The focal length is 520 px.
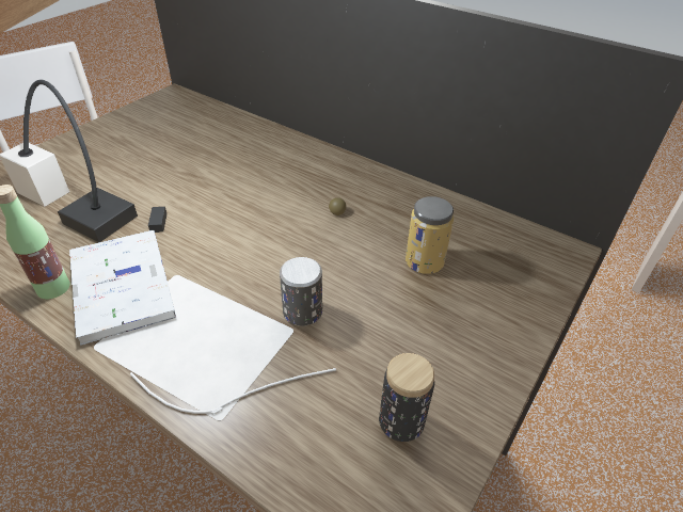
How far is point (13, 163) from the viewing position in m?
1.141

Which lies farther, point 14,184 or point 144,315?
point 14,184

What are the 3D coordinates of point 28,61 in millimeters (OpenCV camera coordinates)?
(-1249, -777, 2071)

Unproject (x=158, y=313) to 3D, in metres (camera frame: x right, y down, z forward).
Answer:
(-0.329, 0.103, 0.935)

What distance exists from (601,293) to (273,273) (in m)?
1.819

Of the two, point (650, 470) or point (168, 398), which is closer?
point (168, 398)

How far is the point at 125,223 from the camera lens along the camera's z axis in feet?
3.758

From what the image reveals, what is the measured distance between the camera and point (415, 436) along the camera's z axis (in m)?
0.780

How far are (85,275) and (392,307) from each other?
59.2 cm

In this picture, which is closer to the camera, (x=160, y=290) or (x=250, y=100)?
(x=160, y=290)

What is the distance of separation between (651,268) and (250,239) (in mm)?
1877

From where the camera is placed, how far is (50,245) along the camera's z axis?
0.942 meters

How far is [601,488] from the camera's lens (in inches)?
66.12

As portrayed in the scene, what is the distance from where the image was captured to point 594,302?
2.277 meters

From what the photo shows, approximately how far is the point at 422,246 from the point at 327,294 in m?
0.206

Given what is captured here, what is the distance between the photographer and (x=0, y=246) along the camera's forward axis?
3.574 ft

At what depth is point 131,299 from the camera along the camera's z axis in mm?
958
